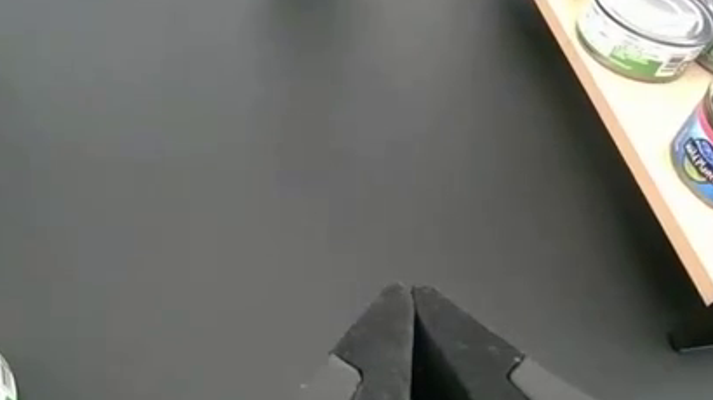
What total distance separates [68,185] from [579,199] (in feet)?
1.020

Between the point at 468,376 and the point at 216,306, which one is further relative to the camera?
the point at 216,306

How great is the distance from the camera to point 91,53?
15.05 inches

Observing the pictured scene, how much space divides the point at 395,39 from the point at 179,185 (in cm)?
21.0

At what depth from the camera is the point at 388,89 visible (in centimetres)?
40.4

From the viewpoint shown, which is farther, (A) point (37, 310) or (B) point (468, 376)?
(A) point (37, 310)

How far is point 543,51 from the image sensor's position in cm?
46.2

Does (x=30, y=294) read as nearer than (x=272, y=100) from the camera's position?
Yes

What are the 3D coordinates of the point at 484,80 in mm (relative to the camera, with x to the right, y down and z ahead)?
(96, -89, 426)

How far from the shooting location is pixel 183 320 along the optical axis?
277mm

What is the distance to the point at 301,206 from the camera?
33.0 cm

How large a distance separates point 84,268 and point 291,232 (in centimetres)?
10.8

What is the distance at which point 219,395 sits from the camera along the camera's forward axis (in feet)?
0.847

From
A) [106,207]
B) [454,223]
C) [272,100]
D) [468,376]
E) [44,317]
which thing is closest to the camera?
[468,376]

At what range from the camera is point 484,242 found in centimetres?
33.4

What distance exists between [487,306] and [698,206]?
13.3cm

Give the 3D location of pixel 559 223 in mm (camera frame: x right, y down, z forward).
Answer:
(127, 15, 352)

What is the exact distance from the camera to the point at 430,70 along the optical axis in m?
0.425

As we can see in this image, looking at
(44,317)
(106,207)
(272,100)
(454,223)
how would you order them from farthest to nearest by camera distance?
(272,100) > (454,223) > (106,207) > (44,317)

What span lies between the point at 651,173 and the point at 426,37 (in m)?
0.202

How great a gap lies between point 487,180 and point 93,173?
23.9 cm

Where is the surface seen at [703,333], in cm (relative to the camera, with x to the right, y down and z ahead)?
(18.2, 7.0, 29.3)

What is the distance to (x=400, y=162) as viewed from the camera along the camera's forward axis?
36.3 cm
